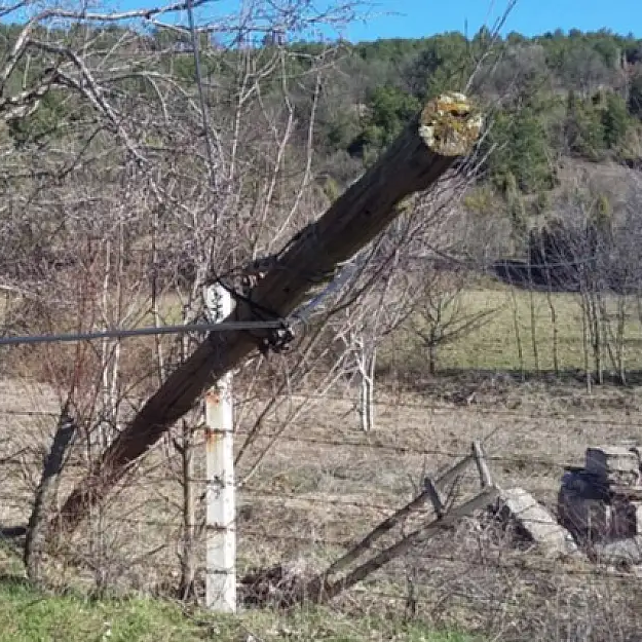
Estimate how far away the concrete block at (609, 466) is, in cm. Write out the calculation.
Endpoints: (584, 465), (640, 465)
Actual size ≈ 38.3 cm
Apparent size = 640 - 584 = 56 px
Focal length ≈ 1100 px
Depth = focal length × actual size / apparent size = 1100 × 38.3 / 56 = 752.3 cm
